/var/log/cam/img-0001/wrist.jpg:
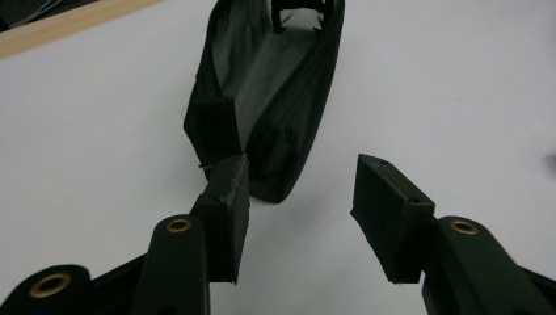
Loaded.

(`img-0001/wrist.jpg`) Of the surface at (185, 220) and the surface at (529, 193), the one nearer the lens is the surface at (185, 220).
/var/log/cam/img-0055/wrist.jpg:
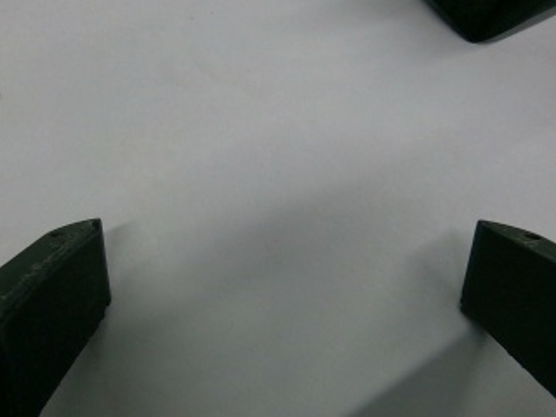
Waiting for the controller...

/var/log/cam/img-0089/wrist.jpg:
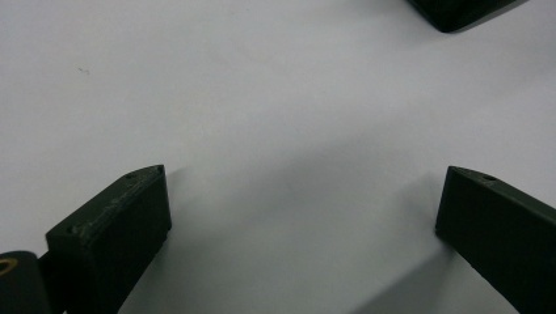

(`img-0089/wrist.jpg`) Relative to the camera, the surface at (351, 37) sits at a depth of one hundred forty millimetres.
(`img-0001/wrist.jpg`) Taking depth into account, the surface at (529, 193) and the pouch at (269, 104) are one hundred ninety millimetres apart.
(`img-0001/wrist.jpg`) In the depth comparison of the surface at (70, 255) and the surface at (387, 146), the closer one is the surface at (70, 255).
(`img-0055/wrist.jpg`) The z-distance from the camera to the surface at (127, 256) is one hundred two millimetres.
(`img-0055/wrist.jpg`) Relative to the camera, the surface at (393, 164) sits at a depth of one hundred nineteen millimetres.
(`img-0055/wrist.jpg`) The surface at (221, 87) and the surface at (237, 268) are sixty-six millimetres apart.
